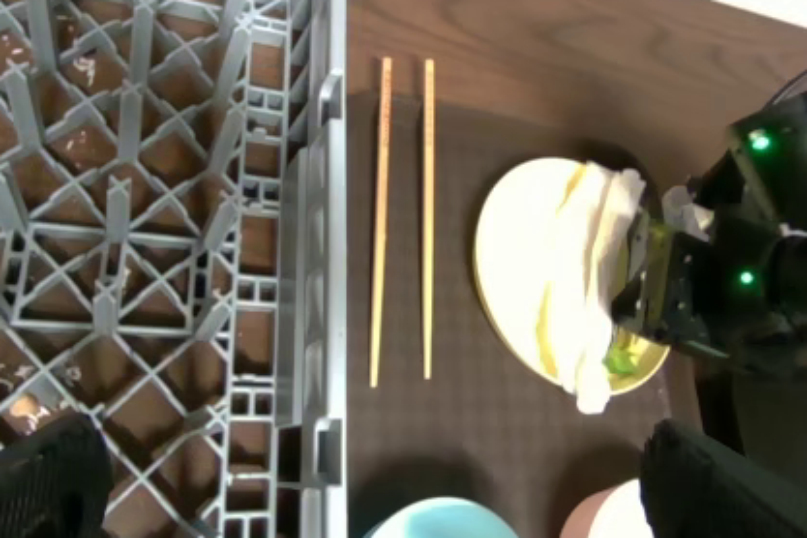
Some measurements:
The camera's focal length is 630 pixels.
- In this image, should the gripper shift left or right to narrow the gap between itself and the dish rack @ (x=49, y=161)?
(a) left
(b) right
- a
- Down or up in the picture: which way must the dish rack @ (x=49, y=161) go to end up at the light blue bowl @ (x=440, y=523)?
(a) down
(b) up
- a
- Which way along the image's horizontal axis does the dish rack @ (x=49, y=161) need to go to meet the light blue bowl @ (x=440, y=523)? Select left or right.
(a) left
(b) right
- b
